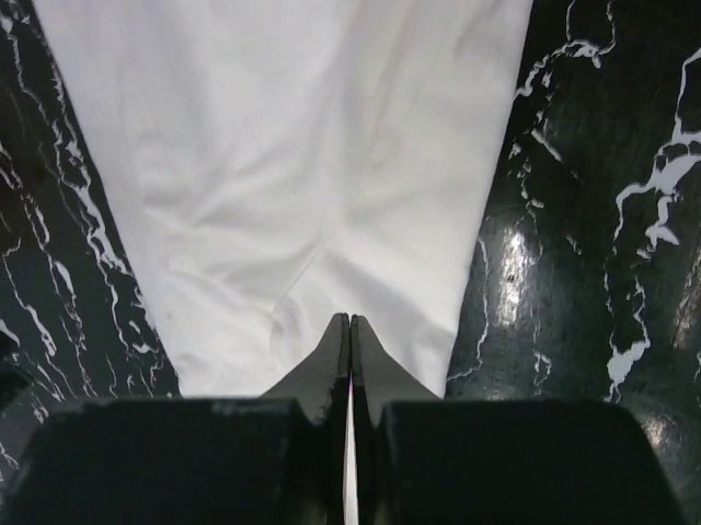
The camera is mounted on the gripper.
Which lies at the greater depth: point x=463, y=219 or point x=378, y=19?
Answer:
Point x=463, y=219
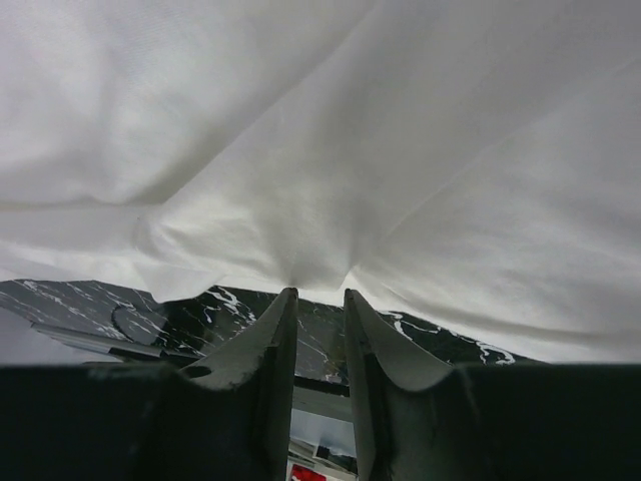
Which lies at the greater depth: point x=16, y=90 or point x=221, y=63?
Answer:
Point x=16, y=90
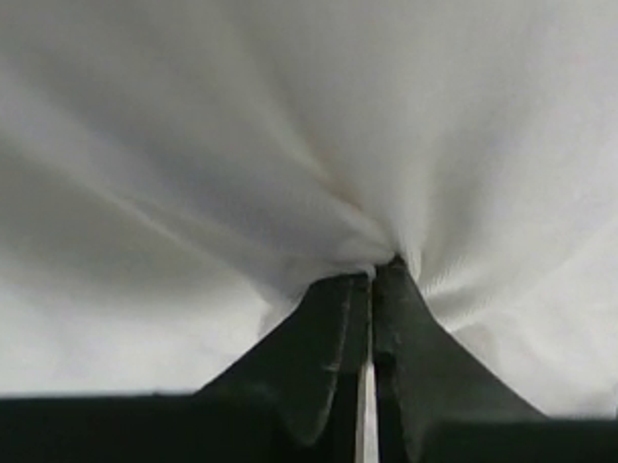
Which lies at the greater depth: point x=141, y=124 or point x=568, y=405?
Answer:
Point x=568, y=405
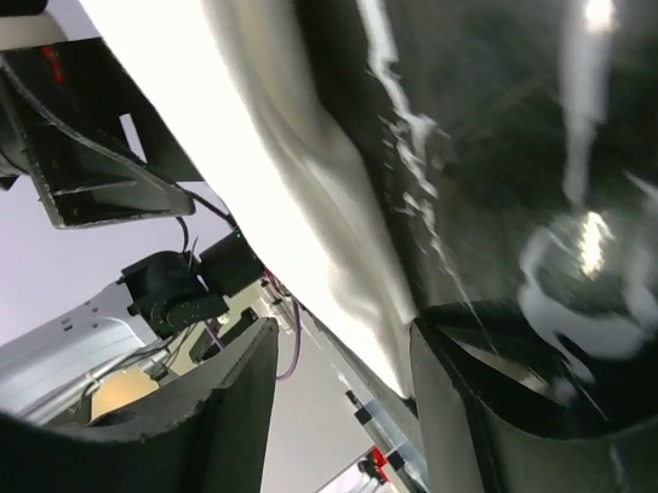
Which lies at the greater depth: point x=289, y=489 or point x=38, y=333?
Answer:
Point x=289, y=489
